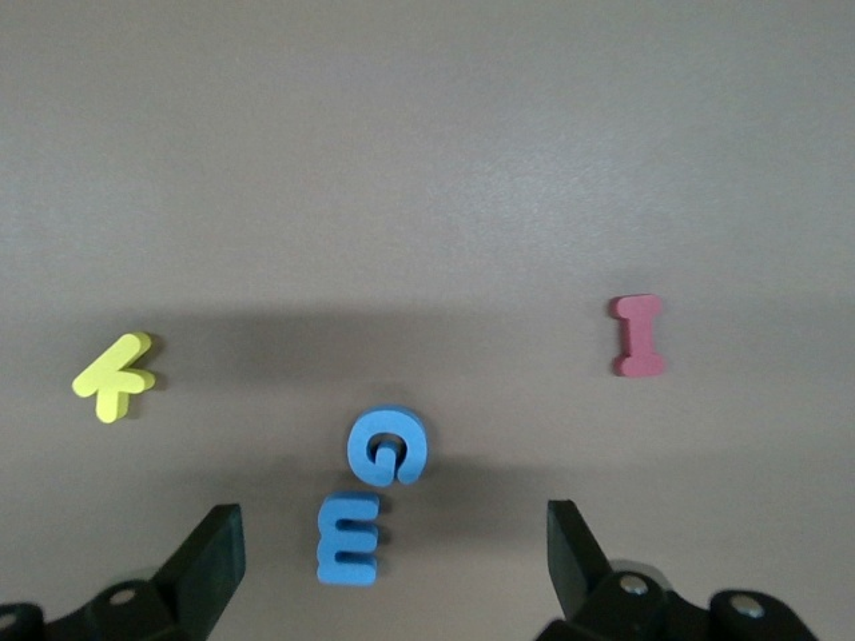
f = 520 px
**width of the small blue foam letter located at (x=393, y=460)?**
3.1 cm.

